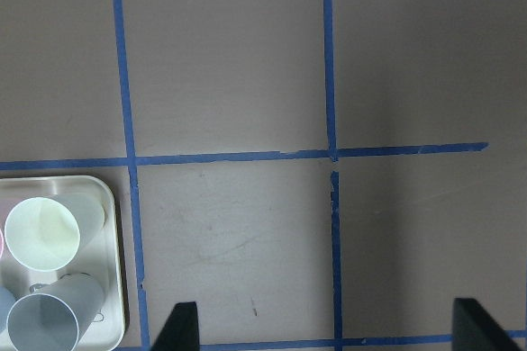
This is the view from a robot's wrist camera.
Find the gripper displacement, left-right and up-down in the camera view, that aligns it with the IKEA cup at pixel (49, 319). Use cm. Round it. Left: 28 cm, then down: 15 cm.
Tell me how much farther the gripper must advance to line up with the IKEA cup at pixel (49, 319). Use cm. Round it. About 29 cm.
